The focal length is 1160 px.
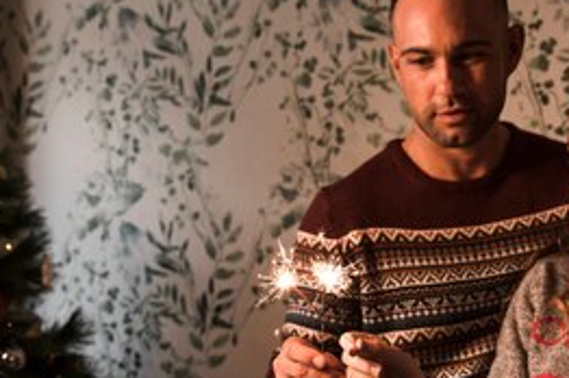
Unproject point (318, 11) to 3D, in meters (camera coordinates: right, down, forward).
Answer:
(0.07, -0.36, 2.39)

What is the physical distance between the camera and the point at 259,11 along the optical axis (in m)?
2.48

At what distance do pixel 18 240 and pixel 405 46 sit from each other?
0.97 meters

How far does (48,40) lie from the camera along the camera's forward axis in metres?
2.89

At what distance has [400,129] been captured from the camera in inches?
89.1

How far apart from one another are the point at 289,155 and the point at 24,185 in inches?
21.7

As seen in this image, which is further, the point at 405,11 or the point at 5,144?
the point at 5,144

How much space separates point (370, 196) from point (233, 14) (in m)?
1.04

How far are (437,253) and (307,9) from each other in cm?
100

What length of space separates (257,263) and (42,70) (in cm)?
82

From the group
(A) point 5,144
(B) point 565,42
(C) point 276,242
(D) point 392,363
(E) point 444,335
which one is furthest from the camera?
(A) point 5,144

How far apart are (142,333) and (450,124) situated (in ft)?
4.57

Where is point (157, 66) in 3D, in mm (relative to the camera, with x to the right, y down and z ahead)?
(-286, -276, 2662)

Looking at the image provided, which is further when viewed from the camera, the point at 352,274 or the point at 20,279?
the point at 20,279

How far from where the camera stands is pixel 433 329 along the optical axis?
1.51m

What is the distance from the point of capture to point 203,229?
2578mm

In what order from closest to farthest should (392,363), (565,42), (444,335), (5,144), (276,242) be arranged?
(392,363)
(444,335)
(565,42)
(276,242)
(5,144)

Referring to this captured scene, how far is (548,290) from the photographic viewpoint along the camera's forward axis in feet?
4.51

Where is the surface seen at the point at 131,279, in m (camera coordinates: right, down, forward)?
(-0.36, 0.21, 2.73)

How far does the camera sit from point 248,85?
2.50 m

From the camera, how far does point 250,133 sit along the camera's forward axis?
250 cm

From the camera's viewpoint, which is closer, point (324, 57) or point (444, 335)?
point (444, 335)

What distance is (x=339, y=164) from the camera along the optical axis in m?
2.36
